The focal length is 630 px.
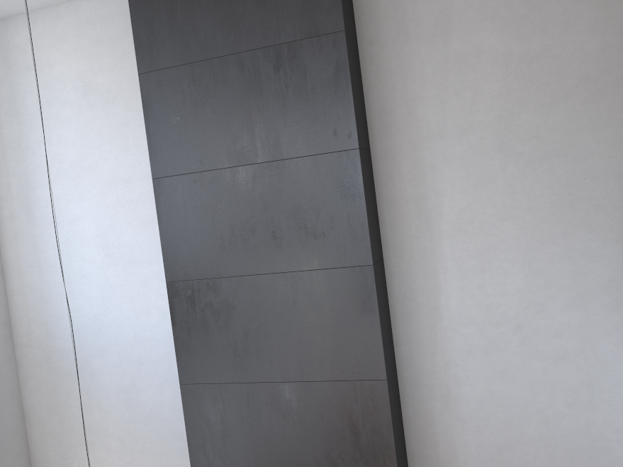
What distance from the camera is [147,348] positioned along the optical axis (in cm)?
490

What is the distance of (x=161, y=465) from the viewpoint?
4962mm

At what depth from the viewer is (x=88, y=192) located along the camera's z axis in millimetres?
4936

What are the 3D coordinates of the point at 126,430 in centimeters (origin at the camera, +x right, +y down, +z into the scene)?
(-148, 158, 503)

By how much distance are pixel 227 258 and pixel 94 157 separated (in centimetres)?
150

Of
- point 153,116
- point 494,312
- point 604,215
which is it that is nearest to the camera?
point 604,215

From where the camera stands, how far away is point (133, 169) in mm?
4790

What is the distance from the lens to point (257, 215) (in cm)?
416

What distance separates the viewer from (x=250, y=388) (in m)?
4.30

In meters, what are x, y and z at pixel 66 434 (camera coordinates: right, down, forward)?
(-2.04, 1.67, 5.23)

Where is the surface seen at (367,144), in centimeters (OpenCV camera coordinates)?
(37, -59, 415)

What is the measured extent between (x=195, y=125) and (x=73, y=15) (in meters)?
1.55

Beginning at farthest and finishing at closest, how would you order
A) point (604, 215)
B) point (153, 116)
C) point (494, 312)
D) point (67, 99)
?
1. point (67, 99)
2. point (153, 116)
3. point (494, 312)
4. point (604, 215)

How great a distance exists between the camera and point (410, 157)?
13.6ft

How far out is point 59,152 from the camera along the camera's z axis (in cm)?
499

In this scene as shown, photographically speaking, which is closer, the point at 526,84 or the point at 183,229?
the point at 526,84

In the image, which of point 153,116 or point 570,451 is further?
point 153,116

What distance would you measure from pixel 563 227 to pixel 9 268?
4.32 metres

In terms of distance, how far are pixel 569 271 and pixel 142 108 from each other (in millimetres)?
3013

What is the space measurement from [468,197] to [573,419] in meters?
1.54

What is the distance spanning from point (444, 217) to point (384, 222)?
39cm

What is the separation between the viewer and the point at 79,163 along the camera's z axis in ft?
16.2
